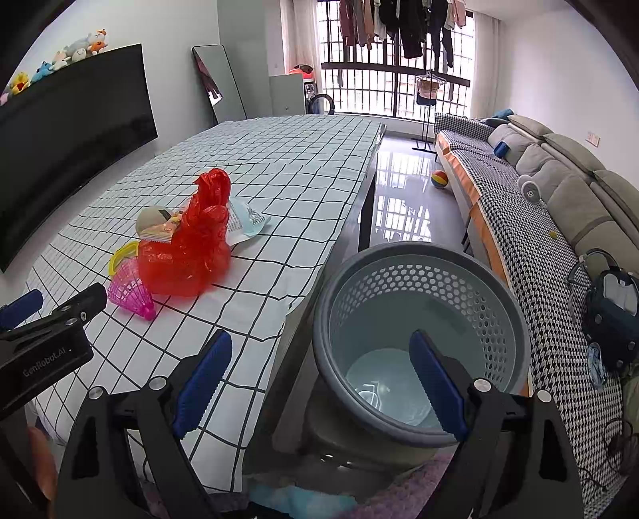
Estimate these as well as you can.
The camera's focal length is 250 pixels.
Question: How far is the point at (479, 206) to the grey basket @ (515, 319)?
Answer: 102.9 cm

Question: Does the grey basket @ (515, 319) lie beyond 50 cm of the camera?
Answer: no

Question: Distance from camera: which is greater, the point at (156, 113) or the point at (189, 94)?
Answer: the point at (189, 94)

Question: Of the point at (451, 290) and the point at (159, 266), which has the smaller depth?
Answer: the point at (159, 266)

